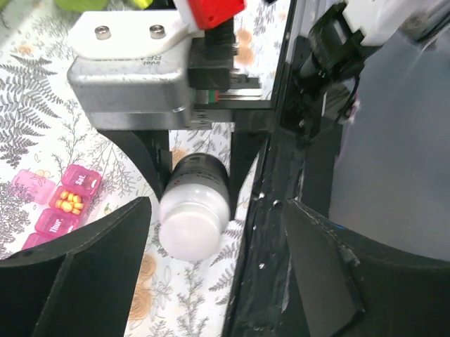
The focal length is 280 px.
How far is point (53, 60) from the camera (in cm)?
37.6
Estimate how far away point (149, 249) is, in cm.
34.2
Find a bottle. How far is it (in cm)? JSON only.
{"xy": [194, 207], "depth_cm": 16.9}
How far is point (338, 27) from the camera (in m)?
0.35
